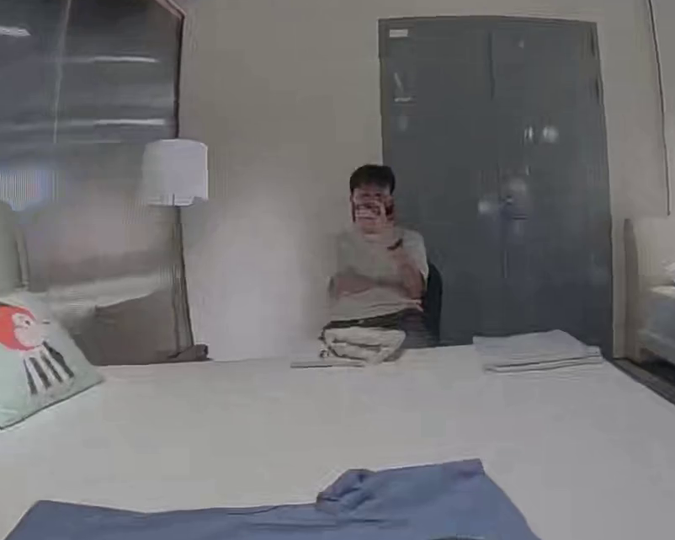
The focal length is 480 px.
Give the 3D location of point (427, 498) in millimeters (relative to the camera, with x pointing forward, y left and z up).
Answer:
(516, -97, -270)

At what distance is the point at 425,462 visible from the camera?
0.631 m

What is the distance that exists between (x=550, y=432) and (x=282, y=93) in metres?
2.872

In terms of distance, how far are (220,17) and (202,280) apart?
1.833 meters

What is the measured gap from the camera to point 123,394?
1.209 m

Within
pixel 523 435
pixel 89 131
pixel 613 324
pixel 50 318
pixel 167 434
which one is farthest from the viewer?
pixel 613 324

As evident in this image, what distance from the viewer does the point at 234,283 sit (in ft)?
10.315

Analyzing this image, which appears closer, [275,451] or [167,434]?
[275,451]

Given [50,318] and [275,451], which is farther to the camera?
[50,318]

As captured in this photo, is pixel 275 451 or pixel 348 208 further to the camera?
pixel 348 208

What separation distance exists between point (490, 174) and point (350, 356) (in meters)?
2.015

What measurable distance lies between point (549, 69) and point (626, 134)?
67.2 centimetres

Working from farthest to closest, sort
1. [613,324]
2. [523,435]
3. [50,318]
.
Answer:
[613,324] → [50,318] → [523,435]

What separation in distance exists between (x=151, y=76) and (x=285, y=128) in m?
0.964

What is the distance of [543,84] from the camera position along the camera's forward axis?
2770 mm

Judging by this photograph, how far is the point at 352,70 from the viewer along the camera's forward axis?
2980mm

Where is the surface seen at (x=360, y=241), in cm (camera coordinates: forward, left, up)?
(201.5, -9.4, 12.0)

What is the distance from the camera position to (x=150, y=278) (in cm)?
274.6

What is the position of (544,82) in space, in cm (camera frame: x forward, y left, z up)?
(276.9, -126.4, 126.2)

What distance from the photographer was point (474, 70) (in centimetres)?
284.9

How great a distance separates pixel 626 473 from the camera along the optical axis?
1.616ft

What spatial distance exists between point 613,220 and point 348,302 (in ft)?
6.451

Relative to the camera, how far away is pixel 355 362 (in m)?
1.251
